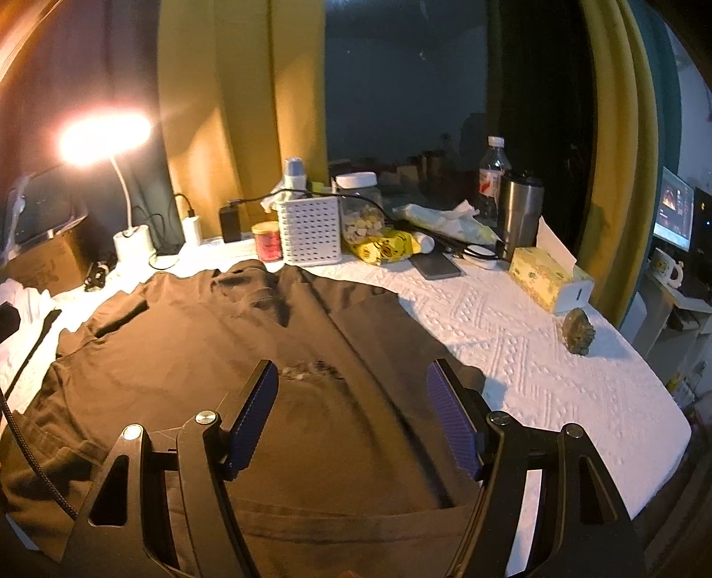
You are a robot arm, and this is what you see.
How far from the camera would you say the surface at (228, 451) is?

6.2 cm

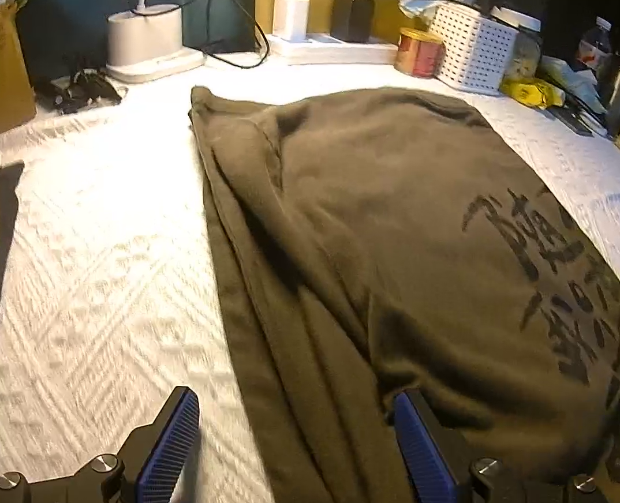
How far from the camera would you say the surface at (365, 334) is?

12.6 cm

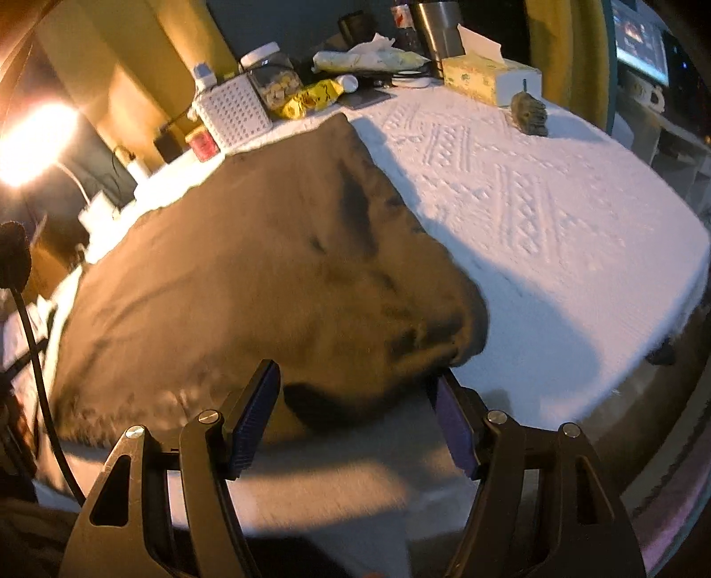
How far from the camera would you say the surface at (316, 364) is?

12.9 cm

